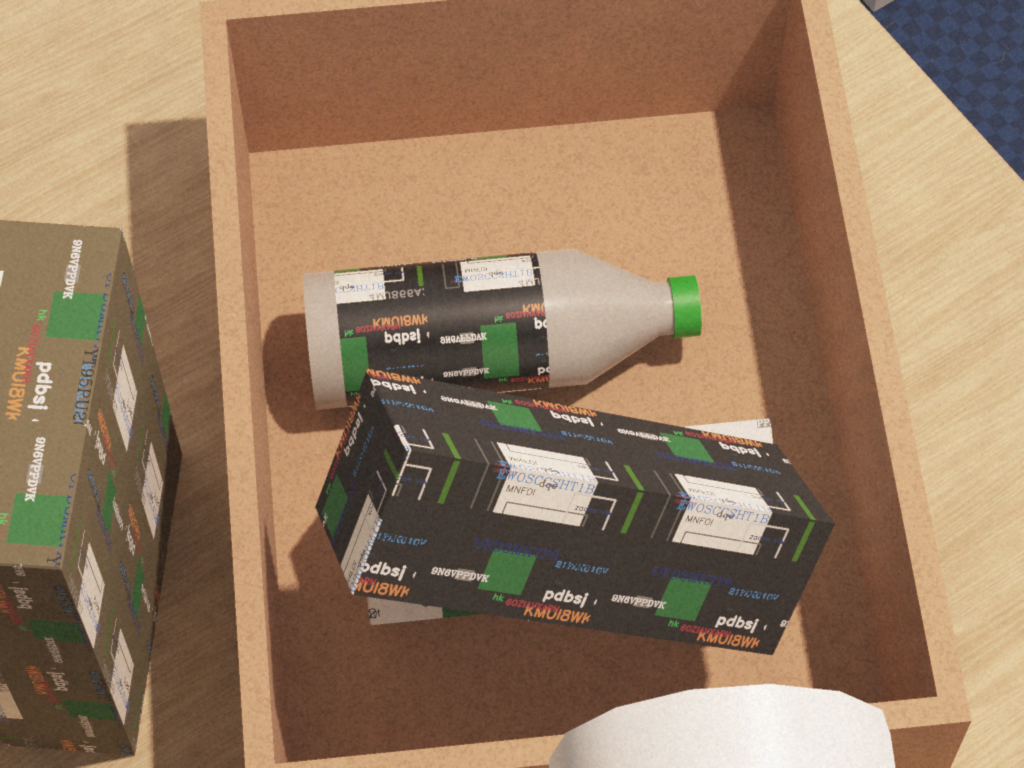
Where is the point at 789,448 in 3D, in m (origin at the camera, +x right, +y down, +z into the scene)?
(0.135, 0.031, 1.239)

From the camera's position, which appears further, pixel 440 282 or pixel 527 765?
pixel 440 282

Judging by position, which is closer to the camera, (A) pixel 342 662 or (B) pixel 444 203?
(A) pixel 342 662

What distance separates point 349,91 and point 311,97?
0.02 metres

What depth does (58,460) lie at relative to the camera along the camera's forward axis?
1.00 m

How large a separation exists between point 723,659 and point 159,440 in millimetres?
282

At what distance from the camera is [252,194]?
4.291ft

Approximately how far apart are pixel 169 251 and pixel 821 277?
13.04 inches

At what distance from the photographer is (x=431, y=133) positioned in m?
1.32

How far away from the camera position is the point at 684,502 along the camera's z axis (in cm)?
102.9

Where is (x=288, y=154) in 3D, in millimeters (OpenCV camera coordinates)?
(-116, -119, 1319)

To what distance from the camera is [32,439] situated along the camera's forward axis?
1.01 m

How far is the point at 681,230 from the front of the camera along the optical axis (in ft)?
4.26

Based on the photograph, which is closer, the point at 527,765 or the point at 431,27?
the point at 527,765

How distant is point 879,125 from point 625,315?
0.21 m

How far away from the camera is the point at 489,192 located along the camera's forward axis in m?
1.31

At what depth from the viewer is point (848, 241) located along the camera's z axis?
1.16 metres
